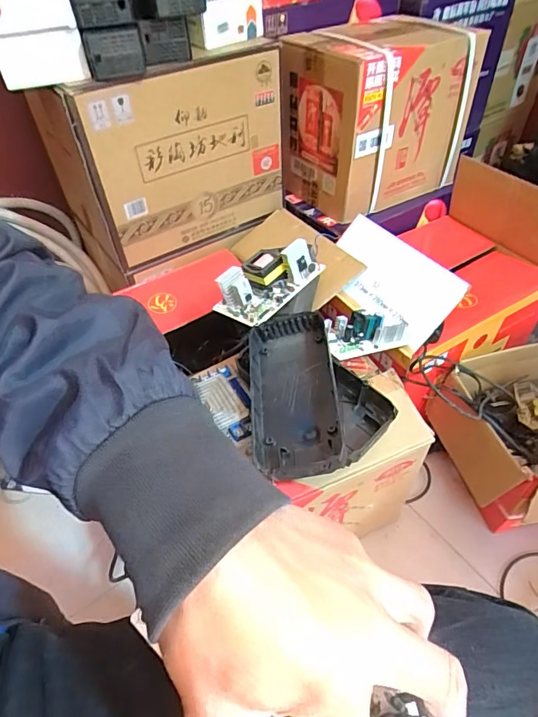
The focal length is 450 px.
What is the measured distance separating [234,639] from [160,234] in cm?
78.2

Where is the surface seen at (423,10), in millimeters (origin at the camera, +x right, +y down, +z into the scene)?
(309, -697, 895)

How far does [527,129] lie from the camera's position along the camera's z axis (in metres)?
1.422

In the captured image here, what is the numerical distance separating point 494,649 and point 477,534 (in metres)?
0.597

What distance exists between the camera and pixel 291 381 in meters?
0.585

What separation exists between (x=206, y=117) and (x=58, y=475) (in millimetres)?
726

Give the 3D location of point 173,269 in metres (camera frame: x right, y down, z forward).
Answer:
(-0.194, -0.180, 0.904)

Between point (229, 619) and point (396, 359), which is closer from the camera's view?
point (229, 619)

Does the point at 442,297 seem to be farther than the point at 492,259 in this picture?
No

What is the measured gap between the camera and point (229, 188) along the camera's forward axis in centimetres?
87.7

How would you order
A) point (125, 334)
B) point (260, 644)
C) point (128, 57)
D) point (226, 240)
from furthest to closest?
point (226, 240) > point (128, 57) > point (125, 334) > point (260, 644)

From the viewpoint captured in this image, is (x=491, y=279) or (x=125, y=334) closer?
(x=125, y=334)

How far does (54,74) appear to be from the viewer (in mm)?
609

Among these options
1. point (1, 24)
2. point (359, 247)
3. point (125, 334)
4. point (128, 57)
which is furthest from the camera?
point (359, 247)

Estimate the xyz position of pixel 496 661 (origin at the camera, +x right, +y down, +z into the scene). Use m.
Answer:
(0.134, 0.178, 0.263)

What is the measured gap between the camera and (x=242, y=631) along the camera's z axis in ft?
0.559

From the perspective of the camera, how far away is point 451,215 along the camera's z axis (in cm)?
96.1

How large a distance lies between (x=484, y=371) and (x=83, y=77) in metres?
0.807

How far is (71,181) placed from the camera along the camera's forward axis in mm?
867

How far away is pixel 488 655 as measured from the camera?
10.48 inches

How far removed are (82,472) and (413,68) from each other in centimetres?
84.0

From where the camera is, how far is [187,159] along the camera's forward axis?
2.631 ft

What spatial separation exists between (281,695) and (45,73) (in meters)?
0.743
